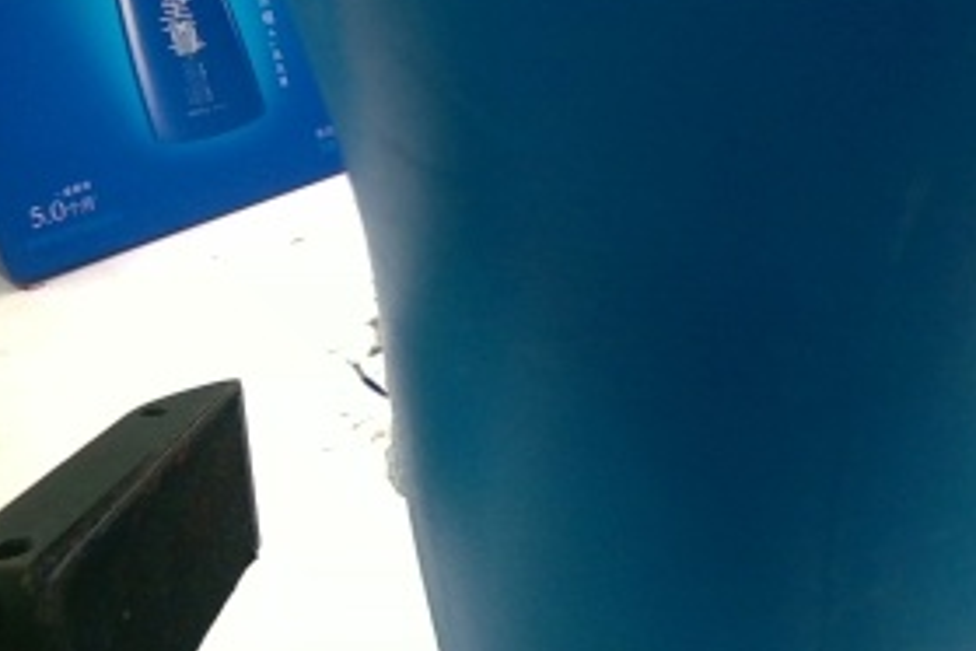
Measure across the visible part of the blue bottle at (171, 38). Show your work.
Actual size: about 5.6 cm
Opposite edges: (132, 51), (232, 20)
Size in the image = sqrt((232 - 132)^2 + (51 - 20)^2) = 105 px
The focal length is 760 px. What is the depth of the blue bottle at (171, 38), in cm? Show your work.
Depth = focal length * actual size / size in the image = 760 * 5.6 / 105 = 40.5 cm
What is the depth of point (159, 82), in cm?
40.0
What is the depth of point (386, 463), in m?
0.23
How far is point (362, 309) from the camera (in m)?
0.32
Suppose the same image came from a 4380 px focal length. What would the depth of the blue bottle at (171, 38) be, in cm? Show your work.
Depth = focal length * actual size / size in the image = 4380 * 5.6 / 105 = 233.6 cm
